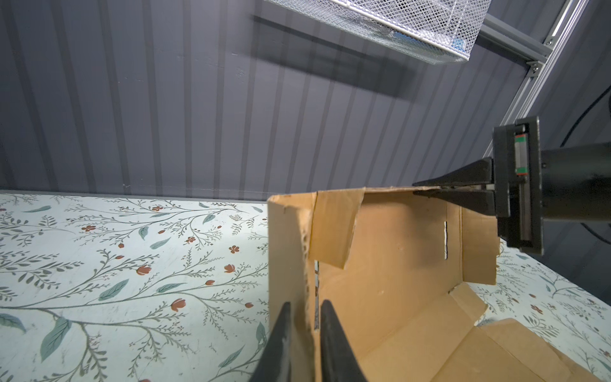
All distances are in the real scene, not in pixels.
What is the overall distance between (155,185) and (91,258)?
20.6 centimetres

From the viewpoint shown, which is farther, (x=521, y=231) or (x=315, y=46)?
(x=315, y=46)

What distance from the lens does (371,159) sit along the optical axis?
1.922 feet

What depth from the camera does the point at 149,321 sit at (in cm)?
22.8

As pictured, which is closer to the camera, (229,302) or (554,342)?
(229,302)

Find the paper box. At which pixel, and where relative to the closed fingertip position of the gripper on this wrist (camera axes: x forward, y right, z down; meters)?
(396, 264), offset (0.137, 0.098, 0.023)

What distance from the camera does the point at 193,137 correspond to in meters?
0.439

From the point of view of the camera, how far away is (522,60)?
589mm

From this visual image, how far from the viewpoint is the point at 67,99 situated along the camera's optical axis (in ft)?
1.177

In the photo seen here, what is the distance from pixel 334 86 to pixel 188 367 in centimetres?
49.3

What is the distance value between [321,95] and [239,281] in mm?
382

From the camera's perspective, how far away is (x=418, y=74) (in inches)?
20.49

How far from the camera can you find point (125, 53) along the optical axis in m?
0.356

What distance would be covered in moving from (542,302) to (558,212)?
1.217 feet

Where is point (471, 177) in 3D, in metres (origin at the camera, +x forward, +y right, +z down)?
(0.194, 0.150, -0.011)

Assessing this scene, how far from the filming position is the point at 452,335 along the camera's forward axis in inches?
10.30

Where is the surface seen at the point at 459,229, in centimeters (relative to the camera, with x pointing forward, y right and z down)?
(33.3, 23.8, 5.6)

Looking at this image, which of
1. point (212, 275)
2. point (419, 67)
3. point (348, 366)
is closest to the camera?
point (348, 366)
